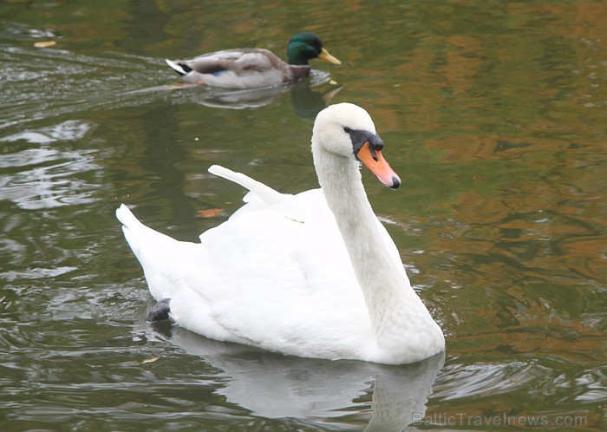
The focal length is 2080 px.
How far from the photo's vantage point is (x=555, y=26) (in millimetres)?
24875

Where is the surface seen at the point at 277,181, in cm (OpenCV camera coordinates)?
(-21, -28, 1673)

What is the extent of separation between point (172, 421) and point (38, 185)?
7.28 meters

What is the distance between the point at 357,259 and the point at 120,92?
1185cm

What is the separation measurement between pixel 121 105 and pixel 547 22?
6.10 metres

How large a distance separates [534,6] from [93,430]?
1770 centimetres

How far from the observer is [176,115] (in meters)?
21.2

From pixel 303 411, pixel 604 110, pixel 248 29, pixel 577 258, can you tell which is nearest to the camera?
pixel 303 411

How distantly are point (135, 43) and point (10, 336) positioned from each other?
47.9ft

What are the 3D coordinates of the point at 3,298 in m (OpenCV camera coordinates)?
(-1.89, 0.52, 13.06)

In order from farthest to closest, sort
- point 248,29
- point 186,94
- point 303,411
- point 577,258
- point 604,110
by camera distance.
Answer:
point 248,29, point 186,94, point 604,110, point 577,258, point 303,411

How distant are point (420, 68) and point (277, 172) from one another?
19.6 feet

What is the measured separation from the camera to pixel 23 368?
11.3m

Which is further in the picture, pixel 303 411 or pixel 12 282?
pixel 12 282

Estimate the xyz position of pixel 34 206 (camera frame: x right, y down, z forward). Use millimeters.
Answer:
(-2080, -70, 16031)

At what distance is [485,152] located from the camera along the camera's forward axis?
17.6 m

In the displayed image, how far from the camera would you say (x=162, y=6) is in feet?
96.9

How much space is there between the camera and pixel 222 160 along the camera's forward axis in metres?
17.9

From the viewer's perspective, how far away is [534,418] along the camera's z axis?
958cm

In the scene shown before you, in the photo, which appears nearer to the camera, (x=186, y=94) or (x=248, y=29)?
(x=186, y=94)

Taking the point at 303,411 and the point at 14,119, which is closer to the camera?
the point at 303,411

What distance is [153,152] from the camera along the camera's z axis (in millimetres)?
18594

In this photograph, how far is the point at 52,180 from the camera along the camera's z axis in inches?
679
